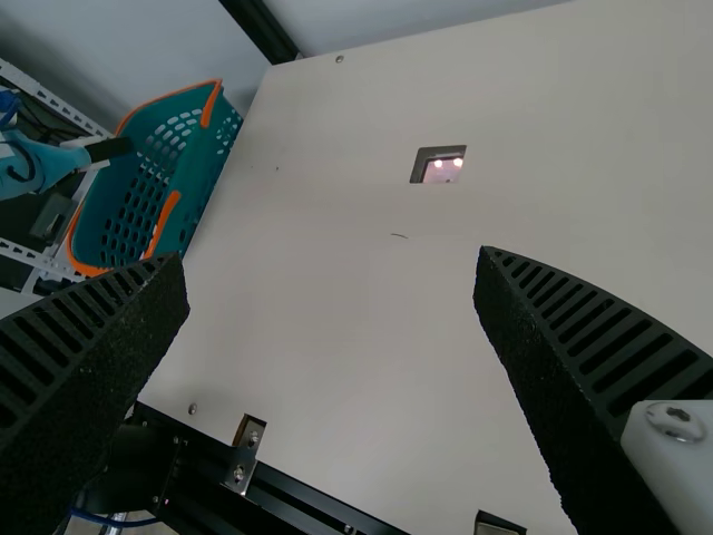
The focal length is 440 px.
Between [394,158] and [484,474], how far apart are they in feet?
1.213

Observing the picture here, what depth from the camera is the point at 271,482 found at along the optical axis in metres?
0.471

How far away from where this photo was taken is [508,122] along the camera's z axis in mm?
493

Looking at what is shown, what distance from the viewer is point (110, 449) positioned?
50.2 centimetres

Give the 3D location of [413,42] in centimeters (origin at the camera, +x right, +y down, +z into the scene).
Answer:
(8.1, -32.2, 62.5)

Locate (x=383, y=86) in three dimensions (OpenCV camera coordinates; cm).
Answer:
(3.8, -25.7, 62.0)

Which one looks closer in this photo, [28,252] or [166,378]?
[166,378]

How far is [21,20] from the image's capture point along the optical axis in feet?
3.290

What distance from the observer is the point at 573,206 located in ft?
1.377

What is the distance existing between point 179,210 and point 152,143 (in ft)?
1.031

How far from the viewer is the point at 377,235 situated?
524 mm

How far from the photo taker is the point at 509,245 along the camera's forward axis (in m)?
0.438

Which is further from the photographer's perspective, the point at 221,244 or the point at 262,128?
the point at 262,128

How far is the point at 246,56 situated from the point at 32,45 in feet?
2.114

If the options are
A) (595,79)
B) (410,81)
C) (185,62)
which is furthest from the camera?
(185,62)

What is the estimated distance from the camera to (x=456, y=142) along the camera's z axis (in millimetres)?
519

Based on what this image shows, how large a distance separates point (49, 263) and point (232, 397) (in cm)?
88.1

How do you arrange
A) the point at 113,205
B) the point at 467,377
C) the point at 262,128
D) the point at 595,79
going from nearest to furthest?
the point at 467,377 < the point at 595,79 < the point at 262,128 < the point at 113,205

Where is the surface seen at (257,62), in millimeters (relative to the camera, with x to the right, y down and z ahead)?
(-202, -415, 884)

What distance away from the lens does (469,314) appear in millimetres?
431

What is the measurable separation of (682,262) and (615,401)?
36.8cm

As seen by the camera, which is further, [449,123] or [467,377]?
[449,123]

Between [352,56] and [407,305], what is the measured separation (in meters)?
0.435
